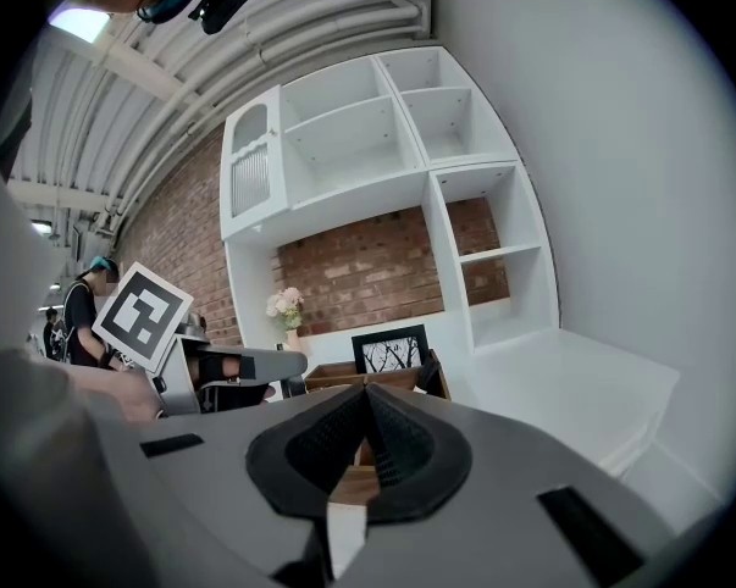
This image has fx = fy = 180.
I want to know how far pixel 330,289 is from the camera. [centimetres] about 82.7 centimetres
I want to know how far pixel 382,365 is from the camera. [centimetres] about 26.8 centimetres
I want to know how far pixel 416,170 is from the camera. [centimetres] about 43.9 centimetres
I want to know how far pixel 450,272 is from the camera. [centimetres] about 48.8 centimetres
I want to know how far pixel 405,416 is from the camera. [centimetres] about 6.8 centimetres
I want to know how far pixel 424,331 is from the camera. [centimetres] about 26.0 centimetres
